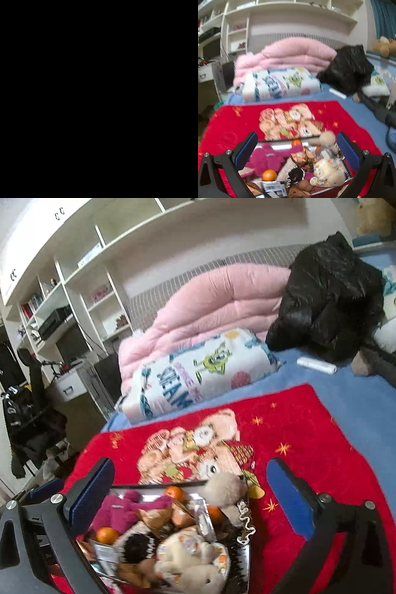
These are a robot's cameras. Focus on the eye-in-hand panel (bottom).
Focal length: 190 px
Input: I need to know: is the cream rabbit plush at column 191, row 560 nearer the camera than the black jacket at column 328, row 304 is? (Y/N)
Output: Y
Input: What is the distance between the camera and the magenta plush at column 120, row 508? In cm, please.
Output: Approximately 27.8 centimeters.
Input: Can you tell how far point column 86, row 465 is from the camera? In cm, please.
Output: The camera is 54.6 centimeters from point column 86, row 465.
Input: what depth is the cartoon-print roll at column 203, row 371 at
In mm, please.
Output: Roughly 687 millimeters from the viewpoint.
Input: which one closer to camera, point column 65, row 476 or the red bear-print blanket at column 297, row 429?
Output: I'd say the red bear-print blanket at column 297, row 429.
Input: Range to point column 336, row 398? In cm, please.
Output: Somewhere near 41.6 centimeters.
